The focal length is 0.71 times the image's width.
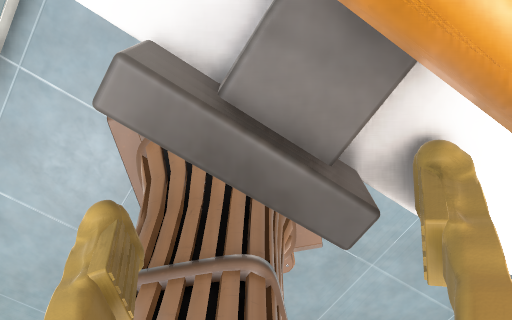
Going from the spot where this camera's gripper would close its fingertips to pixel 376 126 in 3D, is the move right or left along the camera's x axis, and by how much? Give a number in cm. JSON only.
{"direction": "right", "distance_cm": 3.5}

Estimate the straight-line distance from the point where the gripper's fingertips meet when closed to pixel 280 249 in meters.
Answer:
0.60

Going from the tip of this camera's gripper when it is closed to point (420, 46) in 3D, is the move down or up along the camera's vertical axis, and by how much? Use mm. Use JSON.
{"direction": "up", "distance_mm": 28}

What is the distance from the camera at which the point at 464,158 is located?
4.28 inches

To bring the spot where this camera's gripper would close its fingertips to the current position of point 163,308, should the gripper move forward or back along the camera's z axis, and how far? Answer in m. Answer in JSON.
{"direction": "forward", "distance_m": 0.312}

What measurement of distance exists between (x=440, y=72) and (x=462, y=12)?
28mm

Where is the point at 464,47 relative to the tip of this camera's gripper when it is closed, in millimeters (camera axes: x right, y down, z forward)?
(11, -24, -108)

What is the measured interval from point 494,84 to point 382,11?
1.2 centimetres

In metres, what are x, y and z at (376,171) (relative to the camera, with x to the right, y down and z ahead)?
(0.041, 0.004, 0.126)

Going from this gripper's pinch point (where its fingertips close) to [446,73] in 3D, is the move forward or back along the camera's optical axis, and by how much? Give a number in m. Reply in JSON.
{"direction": "back", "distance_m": 0.091}

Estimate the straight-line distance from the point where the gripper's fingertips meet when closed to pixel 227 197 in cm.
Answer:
55.3

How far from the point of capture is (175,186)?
703 millimetres

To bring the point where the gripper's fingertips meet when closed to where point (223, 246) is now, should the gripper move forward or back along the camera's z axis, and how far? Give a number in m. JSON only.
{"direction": "forward", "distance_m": 0.436}

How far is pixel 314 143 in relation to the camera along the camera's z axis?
0.10 m

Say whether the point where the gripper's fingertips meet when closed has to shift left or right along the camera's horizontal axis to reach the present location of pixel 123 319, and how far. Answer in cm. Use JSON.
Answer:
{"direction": "left", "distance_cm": 4.4}

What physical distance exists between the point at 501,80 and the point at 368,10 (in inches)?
0.65

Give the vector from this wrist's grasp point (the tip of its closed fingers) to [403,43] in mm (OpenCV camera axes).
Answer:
(14, -30, -90)

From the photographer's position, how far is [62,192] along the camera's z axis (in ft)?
3.64

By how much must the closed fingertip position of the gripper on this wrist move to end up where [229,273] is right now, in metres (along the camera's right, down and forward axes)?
(-0.039, 0.133, 0.348)

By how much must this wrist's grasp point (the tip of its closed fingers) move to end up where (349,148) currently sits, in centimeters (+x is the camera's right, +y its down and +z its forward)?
(2.7, -2.0, -1.2)
